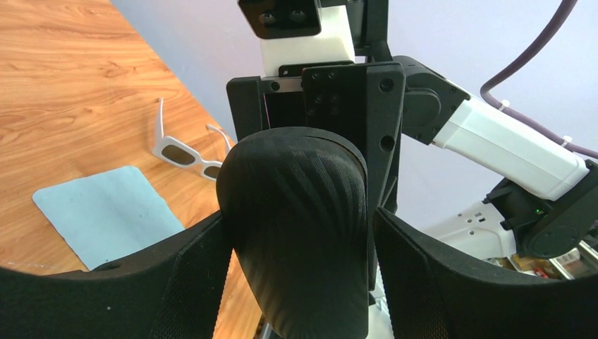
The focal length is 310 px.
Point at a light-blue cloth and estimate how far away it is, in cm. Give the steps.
Position in the image: (106, 211)
Edges: (58, 232), (156, 193)
Span in the image = √((156 − 58)² + (232 − 193)²) = 105 px
Actual span ≈ 12.7 cm
Depth = focal length × actual span / span in the image = 310 × 12.7 / 105 = 37.5 cm
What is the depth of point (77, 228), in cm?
30.8
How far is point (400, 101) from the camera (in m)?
0.169
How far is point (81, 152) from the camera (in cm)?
36.1
